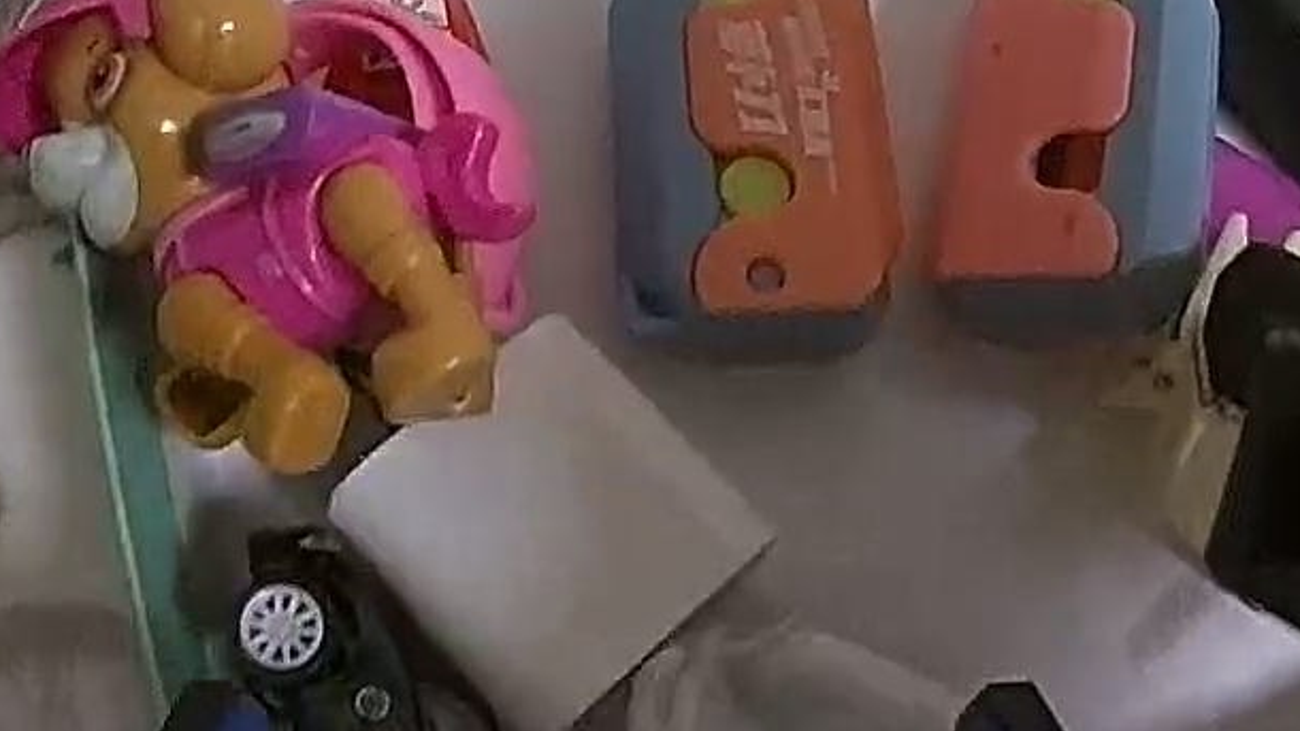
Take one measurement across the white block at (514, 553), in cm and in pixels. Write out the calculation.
Actual span ≈ 4.0 cm
Edge pixels: (427, 630), (668, 420)
Span in the image = √((668 - 427)² + (630 - 420)²) = 320 px
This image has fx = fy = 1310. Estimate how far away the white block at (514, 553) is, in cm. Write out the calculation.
Distance = focal length × actual span / span in the image = 1310 × 4.0 / 320 = 16.4 cm
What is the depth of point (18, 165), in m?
0.207
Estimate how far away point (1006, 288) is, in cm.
18.0
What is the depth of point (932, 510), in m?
0.189
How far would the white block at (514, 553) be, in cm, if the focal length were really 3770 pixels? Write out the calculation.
Distance = focal length × actual span / span in the image = 3770 × 4.0 / 320 = 47.1 cm
